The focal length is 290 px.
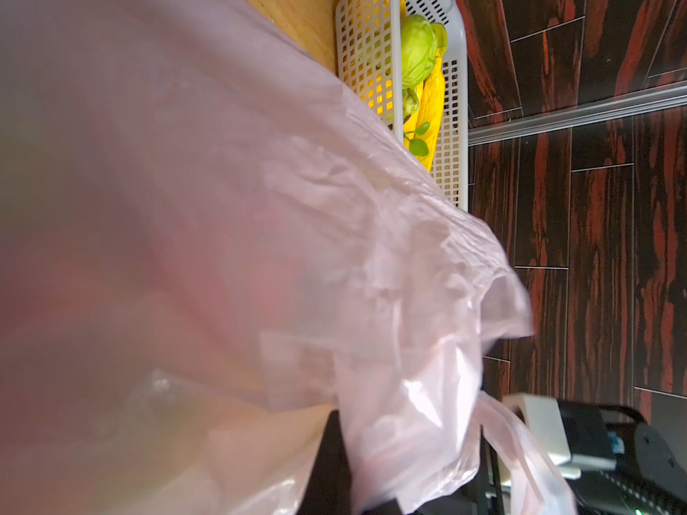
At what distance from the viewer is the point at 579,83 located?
0.625m

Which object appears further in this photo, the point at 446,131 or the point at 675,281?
the point at 675,281

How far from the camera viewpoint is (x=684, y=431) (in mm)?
532

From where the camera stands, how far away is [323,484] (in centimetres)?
6.2

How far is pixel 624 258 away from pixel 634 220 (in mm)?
80

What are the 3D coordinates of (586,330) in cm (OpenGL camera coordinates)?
(54.1, -15.3, -63.7)

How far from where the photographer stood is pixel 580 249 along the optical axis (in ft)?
2.183

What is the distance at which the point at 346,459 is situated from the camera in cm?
6.9

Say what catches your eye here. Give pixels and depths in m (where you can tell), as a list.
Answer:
- loose strap handle [514, 445]
- white perforated basket [367, 54]: 0.316 m

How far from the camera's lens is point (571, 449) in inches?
5.89

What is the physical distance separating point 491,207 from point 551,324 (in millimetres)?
312

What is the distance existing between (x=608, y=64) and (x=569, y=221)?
300 mm

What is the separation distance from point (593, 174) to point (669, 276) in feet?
0.822

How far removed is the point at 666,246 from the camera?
23.05 inches

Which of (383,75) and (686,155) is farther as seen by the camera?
(686,155)

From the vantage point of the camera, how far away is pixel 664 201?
0.598 meters

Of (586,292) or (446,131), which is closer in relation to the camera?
(446,131)

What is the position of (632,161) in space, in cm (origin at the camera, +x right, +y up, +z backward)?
(64.1, 19.9, -63.8)
